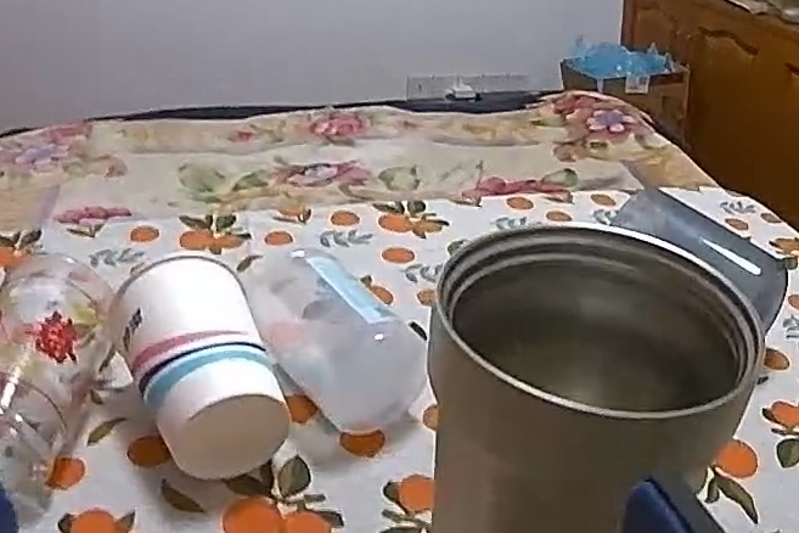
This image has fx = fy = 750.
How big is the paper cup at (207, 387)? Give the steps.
Real size: about 10.1 cm
Opposite edges: (158, 262), (242, 473)
Size in the image = sqrt((242 - 158)^2 + (473 - 262)^2) = 227 px
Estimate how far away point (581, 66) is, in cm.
204.8
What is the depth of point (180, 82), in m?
2.23
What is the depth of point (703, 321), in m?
0.20
